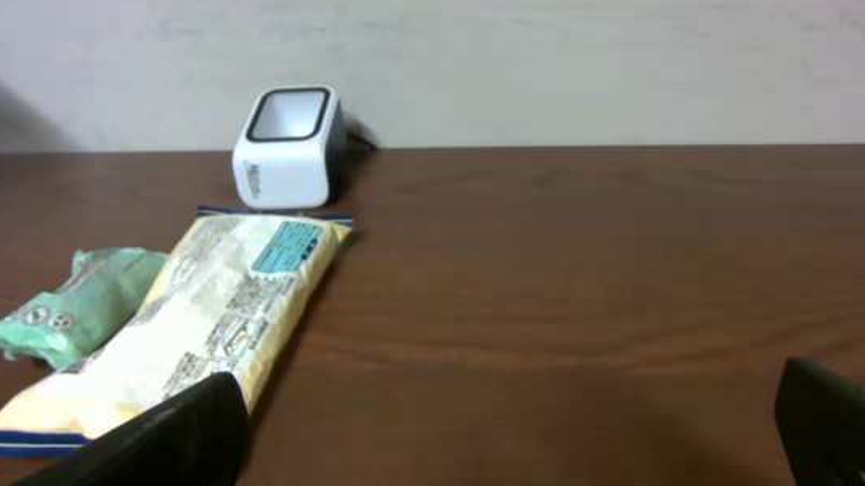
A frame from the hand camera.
[request] Would choosing the teal packet near 58,329 be an error if the request was for whichever of the teal packet near 58,329 and the long packet near 211,324 is further left in the image?
[reply] no
[request] If a perception system reported the long packet near 211,324's side relative to the gripper in the camera view with left and right swapped by a bug, which side would it report, left or right?
[reply] right
